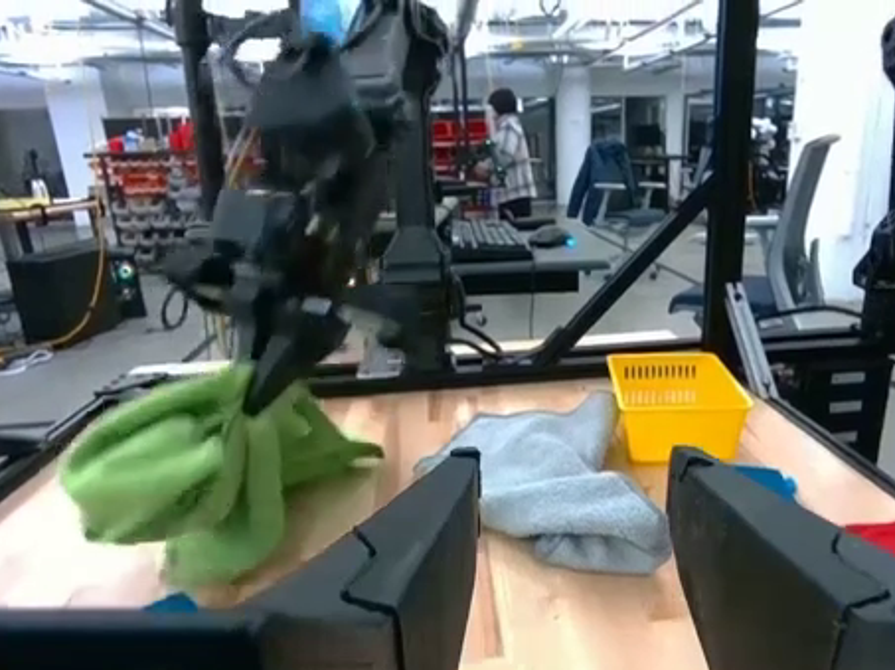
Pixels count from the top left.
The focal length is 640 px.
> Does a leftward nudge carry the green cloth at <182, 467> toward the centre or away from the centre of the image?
away from the centre
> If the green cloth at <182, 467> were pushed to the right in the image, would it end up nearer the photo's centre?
yes
